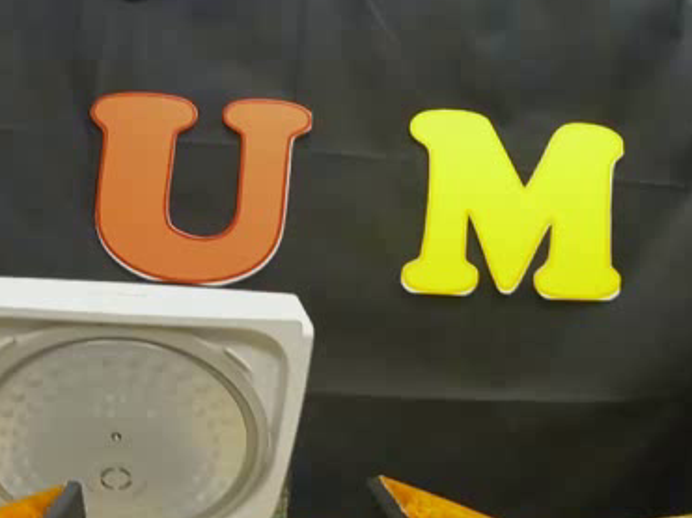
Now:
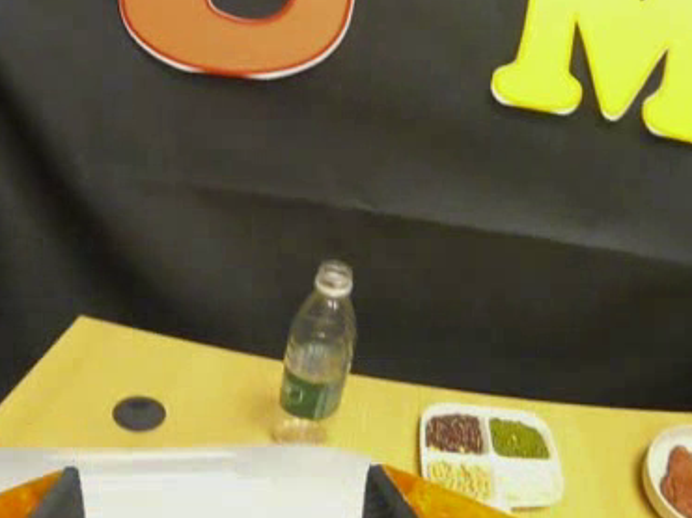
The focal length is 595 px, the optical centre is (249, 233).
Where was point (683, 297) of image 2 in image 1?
[601, 432]
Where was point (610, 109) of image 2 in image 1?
[505, 284]
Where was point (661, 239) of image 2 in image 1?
[569, 386]
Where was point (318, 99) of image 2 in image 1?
hidden
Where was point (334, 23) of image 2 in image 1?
[269, 238]
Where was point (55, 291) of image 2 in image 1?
hidden
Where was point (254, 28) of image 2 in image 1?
[205, 244]
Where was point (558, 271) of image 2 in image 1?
[478, 426]
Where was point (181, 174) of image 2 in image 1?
hidden
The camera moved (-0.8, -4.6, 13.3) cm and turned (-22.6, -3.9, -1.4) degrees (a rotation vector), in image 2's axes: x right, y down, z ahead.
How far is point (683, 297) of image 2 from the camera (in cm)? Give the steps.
Match in image 1: (601, 432)
Lens distortion: too large to triangulate
Estimated depth ≈ 64.7 cm
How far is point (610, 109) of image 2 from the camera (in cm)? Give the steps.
Match in image 1: (505, 284)
Lens distortion: too large to triangulate
Estimated depth ≈ 57.7 cm
